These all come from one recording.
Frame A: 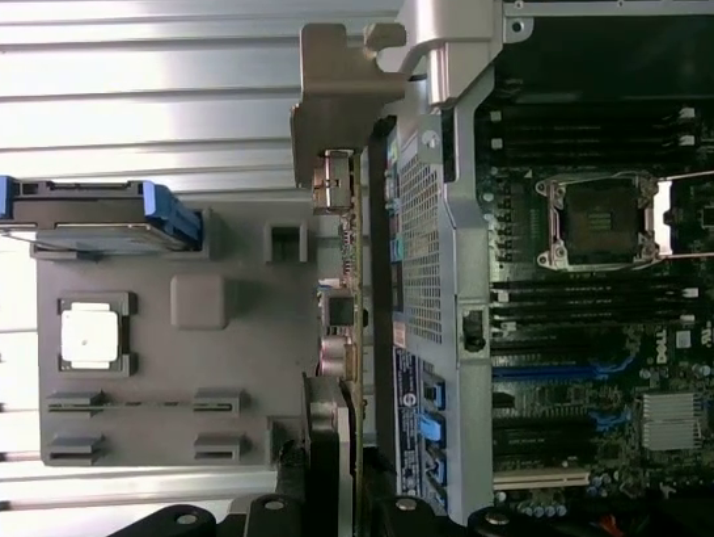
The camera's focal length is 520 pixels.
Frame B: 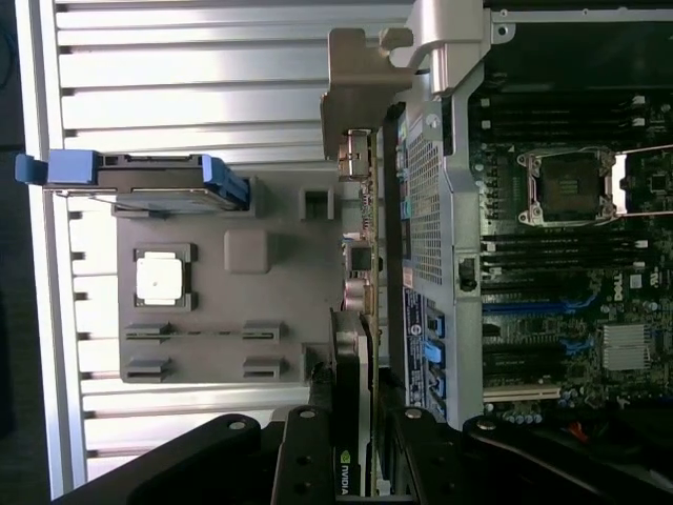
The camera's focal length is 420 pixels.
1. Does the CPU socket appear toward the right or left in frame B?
right
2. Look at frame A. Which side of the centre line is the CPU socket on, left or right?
right
